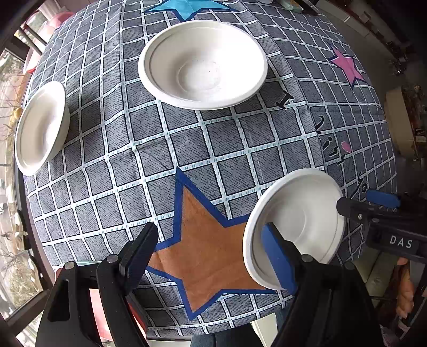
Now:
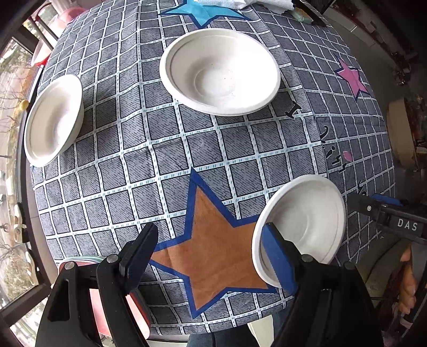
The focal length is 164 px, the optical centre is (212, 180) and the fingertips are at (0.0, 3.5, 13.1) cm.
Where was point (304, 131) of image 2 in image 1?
[298, 122]
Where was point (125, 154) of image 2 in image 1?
[110, 157]
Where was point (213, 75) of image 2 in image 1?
[197, 68]
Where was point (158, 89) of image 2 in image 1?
[141, 88]
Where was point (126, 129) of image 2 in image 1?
[110, 131]
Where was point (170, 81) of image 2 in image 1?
[149, 79]
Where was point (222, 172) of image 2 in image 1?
[209, 170]
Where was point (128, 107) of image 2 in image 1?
[111, 109]
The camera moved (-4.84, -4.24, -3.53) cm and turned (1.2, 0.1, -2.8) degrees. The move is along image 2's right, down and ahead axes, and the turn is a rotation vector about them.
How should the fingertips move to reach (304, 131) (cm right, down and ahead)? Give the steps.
Match in image 1: (298, 122)
Lens distortion: too large to triangulate
Depth by eye ≈ 27.2 cm
Right of the camera ≈ 18.0 cm
Down from the camera ≈ -9.5 cm
Offset = (right, down, depth) − fingertips = (18.0, -9.5, 27.2) − (0.0, 3.5, 13.1) = (18.0, -13.0, 14.1) cm
Would closing now pinch that exact spot? no
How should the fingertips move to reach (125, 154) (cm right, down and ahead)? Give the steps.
Match in image 1: (110, 157)
Lens distortion: too large to triangulate
Depth by eye ≈ 23.6 cm
Right of the camera ≈ -14.0 cm
Down from the camera ≈ -4.2 cm
Offset = (right, down, depth) − fingertips = (-14.0, -4.2, 23.6) − (0.0, 3.5, 13.1) = (-14.0, -7.7, 10.5) cm
Would closing now pinch that exact spot? no
